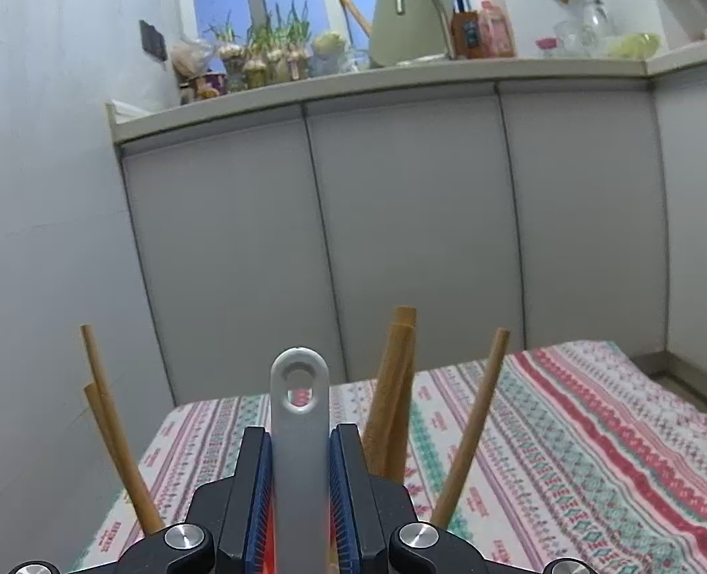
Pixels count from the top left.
Seen from the camera, the spot at pixel (71,106) lies at a depth of 736 millimeters.
Measured point to point, the spot at pixel (311,473) and the spot at pixel (238,364) are 971 millimeters apart.
From the lens, the spot at pixel (311,473) is about 91 millimeters away.
Looking at the spot at pixel (485,54) and the spot at pixel (238,364), the one further back is the spot at pixel (485,54).
Relative to the camera, the spot at pixel (177,346) sits at a depth of 1011 millimeters.
The spot at pixel (55,307) is farther from the camera than the spot at pixel (3,387) by 149 millimeters.
Measured point to point, the spot at pixel (3,387) and the spot at pixel (177,346) are 523 millimeters apart.
